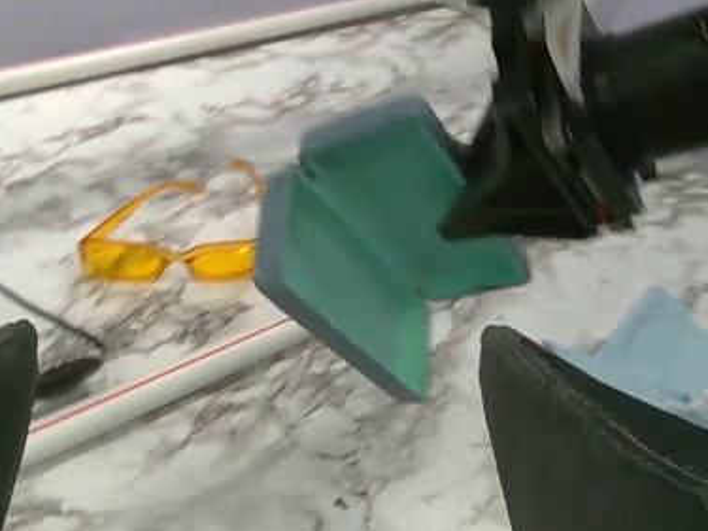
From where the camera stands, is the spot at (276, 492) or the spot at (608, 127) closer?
spot at (608, 127)
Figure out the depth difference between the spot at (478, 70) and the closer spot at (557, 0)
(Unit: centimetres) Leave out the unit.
63.2
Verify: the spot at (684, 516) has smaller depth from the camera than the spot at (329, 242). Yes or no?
Yes.
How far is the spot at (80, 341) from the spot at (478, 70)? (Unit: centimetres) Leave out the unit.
59.3
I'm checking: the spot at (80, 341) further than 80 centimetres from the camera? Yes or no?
No.
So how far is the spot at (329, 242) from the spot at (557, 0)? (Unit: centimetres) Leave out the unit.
15.7
